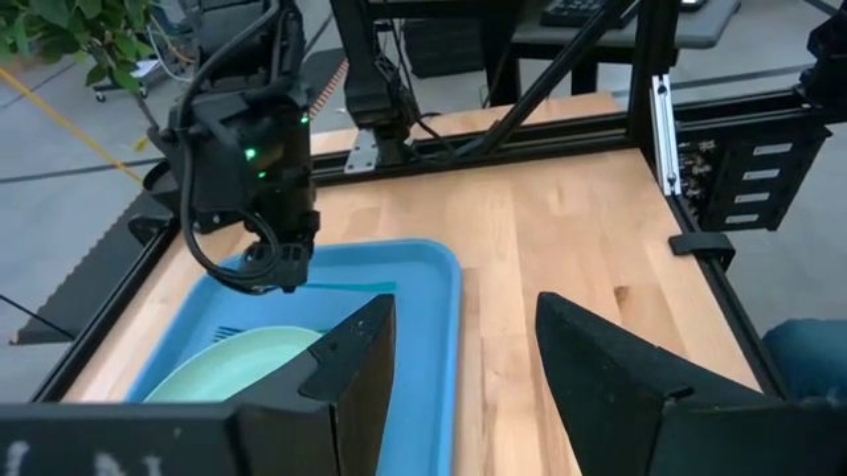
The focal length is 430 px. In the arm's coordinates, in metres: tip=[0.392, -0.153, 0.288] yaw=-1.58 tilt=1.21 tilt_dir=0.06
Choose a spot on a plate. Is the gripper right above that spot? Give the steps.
Plate: at (230, 365)
Spot straight below the gripper: below the image
Error right in the image: about -0.271 m
Error up in the image: about 0.187 m
Image right, in the arm's axes = (cos(yaw), sin(yaw)) = (cos(-1.58), sin(-1.58)) = (-0.009, -1.000)
Image up, in the arm's axes = (-sin(yaw), cos(yaw)) = (1.000, -0.009)
Move = error right * image right + error up * image up = -0.271 * (-0.009, -1.000) + 0.187 * (1.000, -0.009) = (0.189, 0.269) m
New position = tip + move = (0.392, -0.153) + (0.189, 0.269) = (0.581, 0.116) m
Distance to move = sqrt(0.189^2 + 0.269^2) = 0.329 m
Lined up (within 0.02 m)? 0.329 >= 0.02, so no
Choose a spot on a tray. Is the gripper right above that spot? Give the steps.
Tray: at (406, 269)
Spot straight below the gripper: below the image
Error right in the image: about -0.084 m
Error up in the image: about 0.306 m
Image right, in the arm's axes = (cos(yaw), sin(yaw)) = (cos(-1.58), sin(-1.58)) = (-0.009, -1.000)
Image up, in the arm's axes = (-sin(yaw), cos(yaw)) = (1.000, -0.009)
Move = error right * image right + error up * image up = -0.084 * (-0.009, -1.000) + 0.306 * (1.000, -0.009) = (0.307, 0.081) m
New position = tip + move = (0.392, -0.153) + (0.307, 0.081) = (0.699, -0.072) m
Distance to move = sqrt(0.307^2 + 0.081^2) = 0.318 m
Lined up (within 0.02 m)? 0.318 >= 0.02, so no
